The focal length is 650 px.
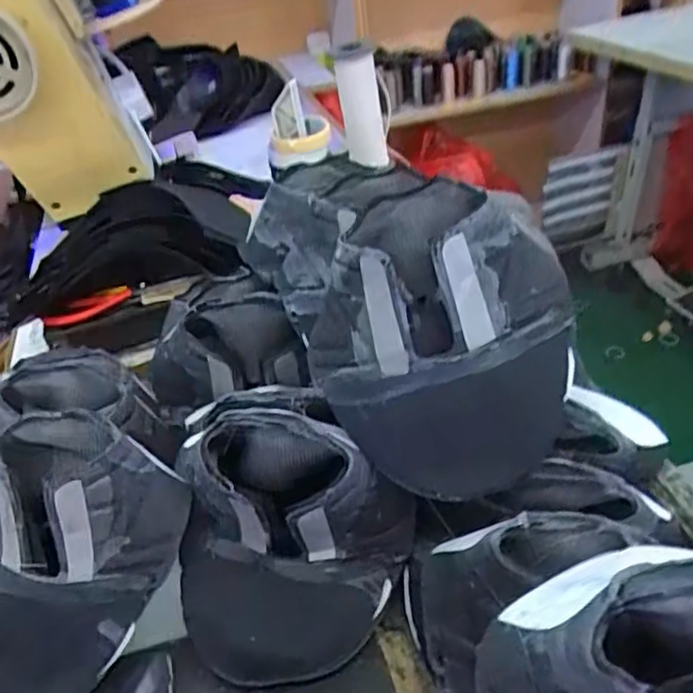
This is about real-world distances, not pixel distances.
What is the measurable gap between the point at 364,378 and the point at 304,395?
0.246ft

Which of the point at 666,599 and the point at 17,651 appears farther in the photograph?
the point at 17,651

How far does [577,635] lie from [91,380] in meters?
0.406

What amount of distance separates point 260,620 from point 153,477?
4.94 inches

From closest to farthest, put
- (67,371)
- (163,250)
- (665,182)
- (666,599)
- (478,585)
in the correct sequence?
(666,599) < (478,585) < (67,371) < (163,250) < (665,182)

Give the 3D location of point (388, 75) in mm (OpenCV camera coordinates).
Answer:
(173, -1105, 2652)

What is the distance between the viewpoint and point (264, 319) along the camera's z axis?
542 mm

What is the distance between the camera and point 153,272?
83.8 centimetres

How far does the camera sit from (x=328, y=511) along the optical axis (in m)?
0.435

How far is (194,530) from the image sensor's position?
19.05 inches

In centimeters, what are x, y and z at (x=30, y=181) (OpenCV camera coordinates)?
(-36.5, -19.1, 75.2)

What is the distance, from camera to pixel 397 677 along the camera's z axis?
0.458 m

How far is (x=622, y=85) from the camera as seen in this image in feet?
8.112

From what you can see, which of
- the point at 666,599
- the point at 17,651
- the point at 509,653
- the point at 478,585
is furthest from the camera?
the point at 17,651

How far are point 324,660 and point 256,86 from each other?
157.8 centimetres

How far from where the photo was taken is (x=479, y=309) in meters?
0.426

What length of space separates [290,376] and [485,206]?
21.4 cm

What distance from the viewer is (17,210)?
1.132m

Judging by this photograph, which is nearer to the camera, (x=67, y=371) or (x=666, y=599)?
(x=666, y=599)

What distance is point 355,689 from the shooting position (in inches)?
16.71

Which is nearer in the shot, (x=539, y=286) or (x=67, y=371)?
(x=539, y=286)

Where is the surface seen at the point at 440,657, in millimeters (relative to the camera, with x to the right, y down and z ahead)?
(61, 201, 421)

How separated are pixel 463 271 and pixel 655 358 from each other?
6.400 ft
